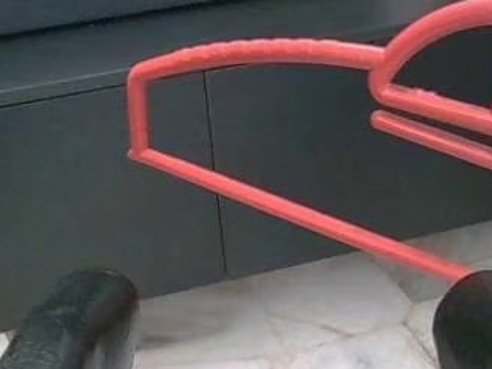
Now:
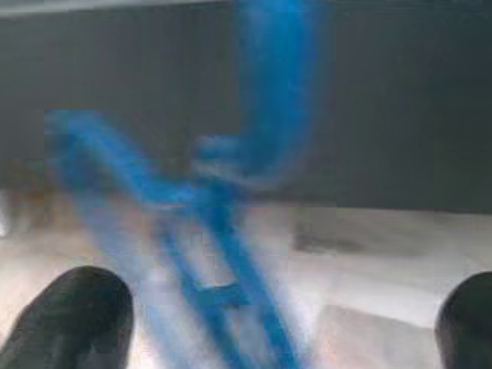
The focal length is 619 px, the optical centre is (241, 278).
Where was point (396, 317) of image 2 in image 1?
out of view
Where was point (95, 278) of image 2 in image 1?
on the gripper
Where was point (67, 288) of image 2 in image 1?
on the gripper
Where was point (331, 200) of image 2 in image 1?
hidden
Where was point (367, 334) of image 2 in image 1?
out of view
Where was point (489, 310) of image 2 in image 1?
on the gripper
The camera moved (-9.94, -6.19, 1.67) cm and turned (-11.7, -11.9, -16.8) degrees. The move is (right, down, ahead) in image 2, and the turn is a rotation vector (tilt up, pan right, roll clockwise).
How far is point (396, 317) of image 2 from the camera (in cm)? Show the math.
Same point in image 1: out of view, so can't triangulate
Estimated depth ≈ 95.1 cm
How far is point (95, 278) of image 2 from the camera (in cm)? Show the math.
Same point in image 1: it moves with the camera, so can't triangulate
Estimated depth ≈ 9.9 cm
